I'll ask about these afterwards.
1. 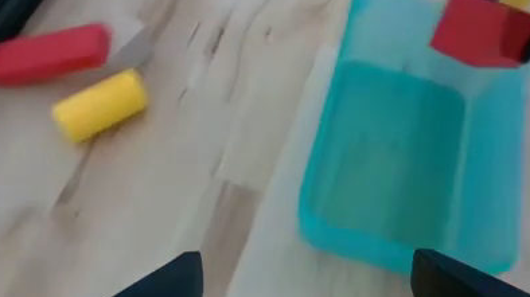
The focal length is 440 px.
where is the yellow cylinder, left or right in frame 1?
left
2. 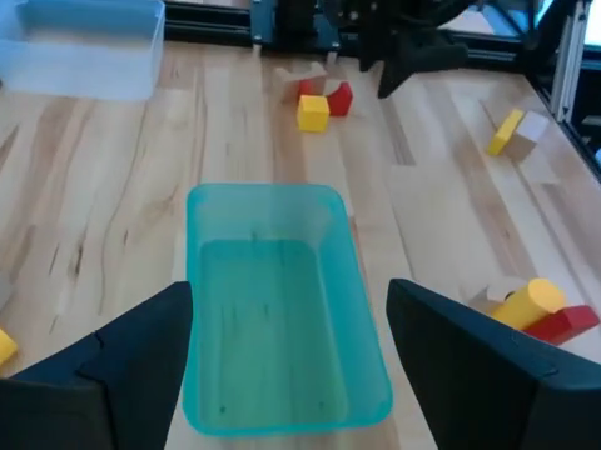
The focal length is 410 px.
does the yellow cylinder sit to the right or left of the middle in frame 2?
right
